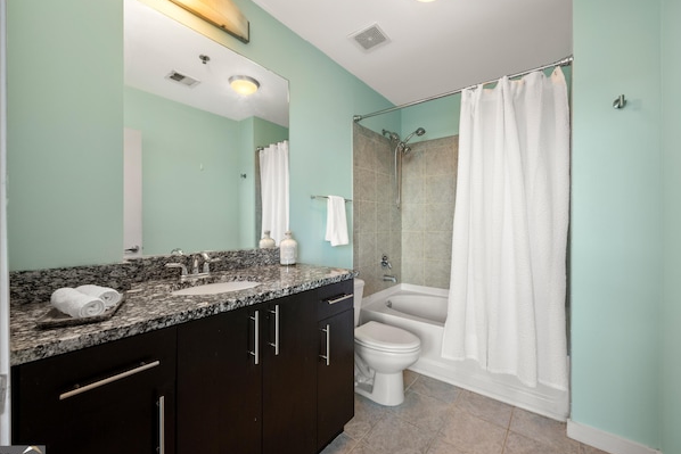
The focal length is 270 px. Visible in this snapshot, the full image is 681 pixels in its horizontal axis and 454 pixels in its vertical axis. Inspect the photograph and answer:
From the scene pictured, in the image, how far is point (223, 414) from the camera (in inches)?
35.9

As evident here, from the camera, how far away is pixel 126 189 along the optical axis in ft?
3.66

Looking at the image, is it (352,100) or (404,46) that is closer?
(404,46)

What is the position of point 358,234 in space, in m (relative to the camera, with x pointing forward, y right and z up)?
(2.37, 0.15, -0.07)

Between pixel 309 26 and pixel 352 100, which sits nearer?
pixel 309 26

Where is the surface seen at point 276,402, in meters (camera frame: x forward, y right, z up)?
(1.08, -0.26, -0.70)

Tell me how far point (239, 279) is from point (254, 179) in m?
0.60

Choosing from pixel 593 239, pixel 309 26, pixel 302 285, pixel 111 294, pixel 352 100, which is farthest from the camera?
pixel 352 100

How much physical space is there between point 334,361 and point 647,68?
2.00m

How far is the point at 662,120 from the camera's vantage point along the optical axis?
1.23 m

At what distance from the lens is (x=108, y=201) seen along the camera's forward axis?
107 cm

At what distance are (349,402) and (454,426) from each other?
2.13ft

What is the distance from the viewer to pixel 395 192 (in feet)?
9.56

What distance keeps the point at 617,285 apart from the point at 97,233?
7.57ft

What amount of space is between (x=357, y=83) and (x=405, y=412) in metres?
2.49

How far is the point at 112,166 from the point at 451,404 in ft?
7.34

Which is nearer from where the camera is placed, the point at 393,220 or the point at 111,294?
the point at 111,294

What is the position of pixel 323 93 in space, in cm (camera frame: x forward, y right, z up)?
(202, -12, 99)

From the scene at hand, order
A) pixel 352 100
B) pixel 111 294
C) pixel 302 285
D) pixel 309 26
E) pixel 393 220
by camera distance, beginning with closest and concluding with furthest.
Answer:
pixel 111 294, pixel 302 285, pixel 309 26, pixel 352 100, pixel 393 220

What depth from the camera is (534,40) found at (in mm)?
1895

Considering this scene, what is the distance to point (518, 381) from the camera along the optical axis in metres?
1.76

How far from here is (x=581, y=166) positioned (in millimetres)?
1411

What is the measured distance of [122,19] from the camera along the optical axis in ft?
3.61
